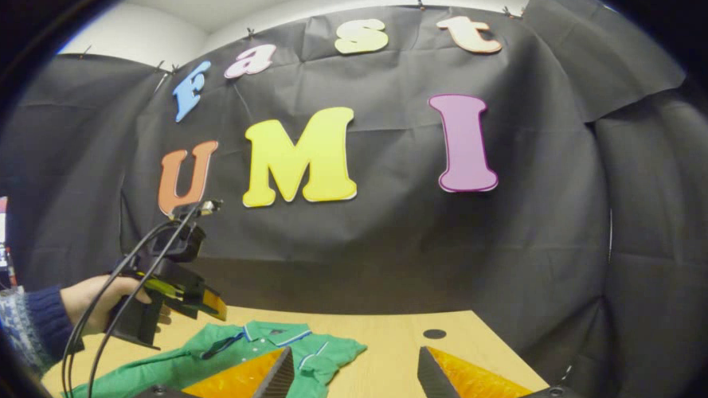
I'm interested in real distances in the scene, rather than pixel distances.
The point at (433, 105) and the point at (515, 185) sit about 31.0 cm from each other.
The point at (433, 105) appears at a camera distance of 60.3 cm.
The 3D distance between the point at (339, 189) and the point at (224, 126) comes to 52.8 cm.
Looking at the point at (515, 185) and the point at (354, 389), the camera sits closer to the point at (354, 389).
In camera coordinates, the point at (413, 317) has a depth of 57.2 cm.
